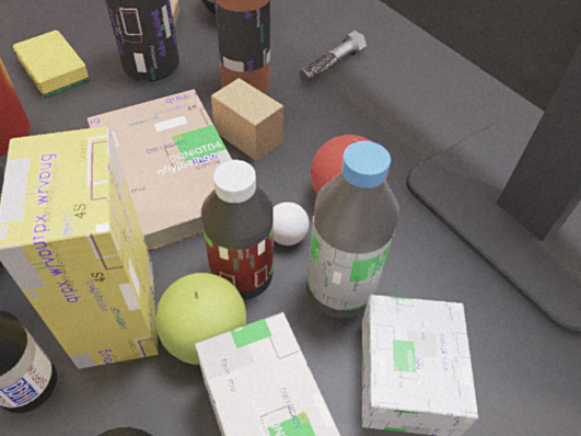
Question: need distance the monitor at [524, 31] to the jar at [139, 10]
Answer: 0.386 meters

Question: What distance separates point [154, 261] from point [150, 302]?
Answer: 0.066 meters

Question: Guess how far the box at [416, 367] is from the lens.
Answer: 0.385 meters

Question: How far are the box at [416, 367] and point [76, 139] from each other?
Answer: 0.284 meters

